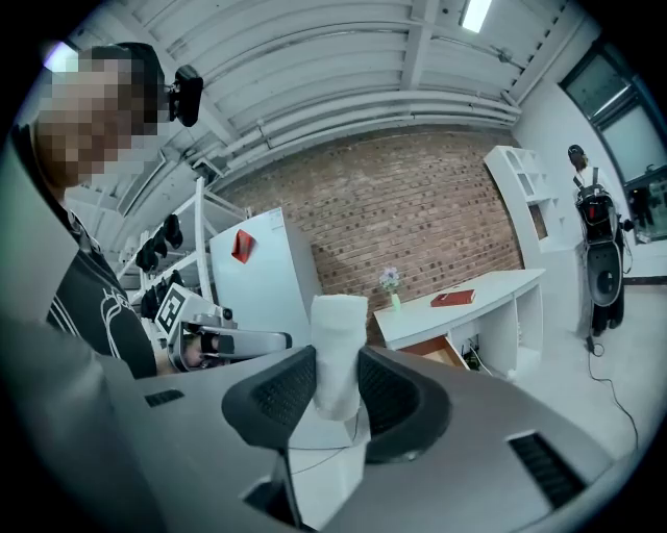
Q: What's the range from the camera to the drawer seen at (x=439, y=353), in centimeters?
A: 77.0
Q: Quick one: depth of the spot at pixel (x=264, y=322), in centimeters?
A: 79.1
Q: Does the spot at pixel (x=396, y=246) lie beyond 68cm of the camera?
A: yes
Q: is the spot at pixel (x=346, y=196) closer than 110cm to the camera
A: no
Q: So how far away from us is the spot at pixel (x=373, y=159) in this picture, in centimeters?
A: 146.9
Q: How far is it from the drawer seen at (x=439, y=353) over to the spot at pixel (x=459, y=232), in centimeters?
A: 119.2
